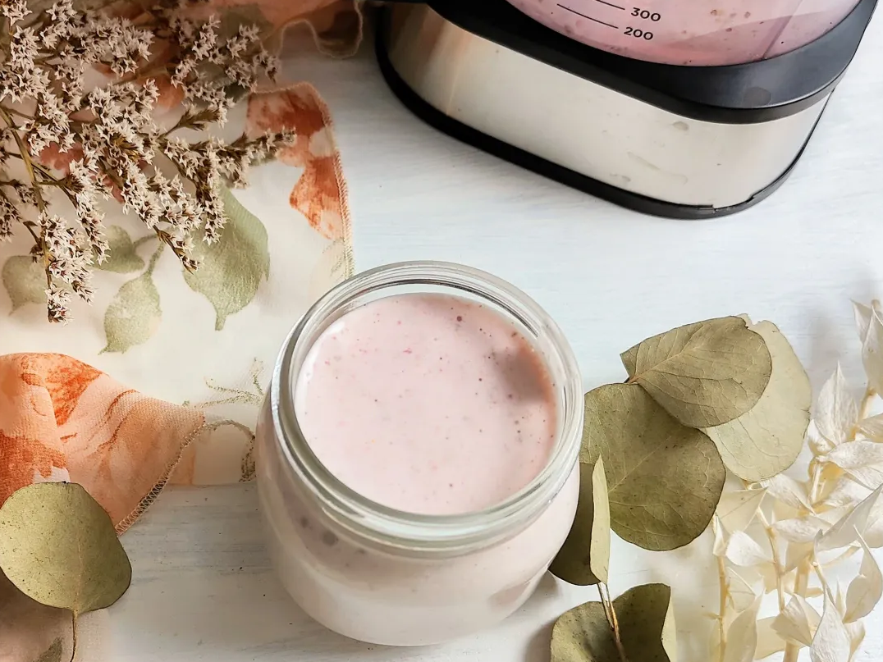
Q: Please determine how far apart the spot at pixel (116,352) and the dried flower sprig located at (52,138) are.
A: That's roughly 7.8 centimetres.
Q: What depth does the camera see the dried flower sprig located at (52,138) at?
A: Looks like 49.5 centimetres.
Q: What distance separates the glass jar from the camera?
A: Looks like 45.2 centimetres.
